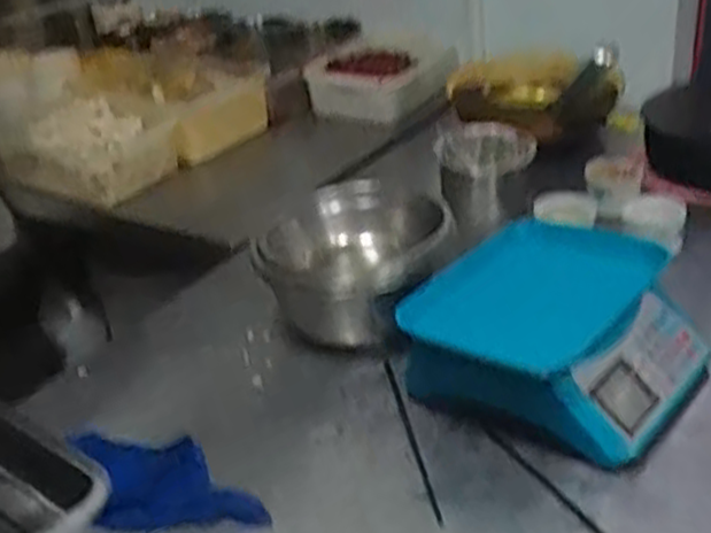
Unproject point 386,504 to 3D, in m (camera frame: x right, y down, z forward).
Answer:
(0.030, 0.231, 0.868)

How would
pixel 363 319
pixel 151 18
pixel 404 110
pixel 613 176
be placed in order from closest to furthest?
pixel 363 319 → pixel 613 176 → pixel 404 110 → pixel 151 18

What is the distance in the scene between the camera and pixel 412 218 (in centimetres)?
106.5

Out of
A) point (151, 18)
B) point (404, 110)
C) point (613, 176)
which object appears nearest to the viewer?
point (613, 176)

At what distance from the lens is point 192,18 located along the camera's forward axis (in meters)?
2.069

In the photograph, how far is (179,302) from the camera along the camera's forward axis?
1.158 m

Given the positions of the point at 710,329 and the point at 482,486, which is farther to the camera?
the point at 710,329

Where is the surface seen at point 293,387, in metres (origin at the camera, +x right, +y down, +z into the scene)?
(-0.072, 0.141, 1.045)

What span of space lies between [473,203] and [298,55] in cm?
60.8

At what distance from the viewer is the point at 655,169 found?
1.283 m

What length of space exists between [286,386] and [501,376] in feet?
0.934

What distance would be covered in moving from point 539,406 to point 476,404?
0.260ft

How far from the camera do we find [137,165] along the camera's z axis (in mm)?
1415

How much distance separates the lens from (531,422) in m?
0.868

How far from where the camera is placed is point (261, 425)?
100.9 cm

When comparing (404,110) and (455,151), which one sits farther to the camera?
(404,110)

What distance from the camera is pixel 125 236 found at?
4.899ft

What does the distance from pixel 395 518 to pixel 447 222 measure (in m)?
0.370

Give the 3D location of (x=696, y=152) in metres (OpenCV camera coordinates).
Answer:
(0.497, -0.167, 1.285)

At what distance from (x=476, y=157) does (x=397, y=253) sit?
33.2 centimetres

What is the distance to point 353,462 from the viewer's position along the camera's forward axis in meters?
0.929

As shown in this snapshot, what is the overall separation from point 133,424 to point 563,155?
700 millimetres

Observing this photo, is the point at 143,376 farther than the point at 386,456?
Yes
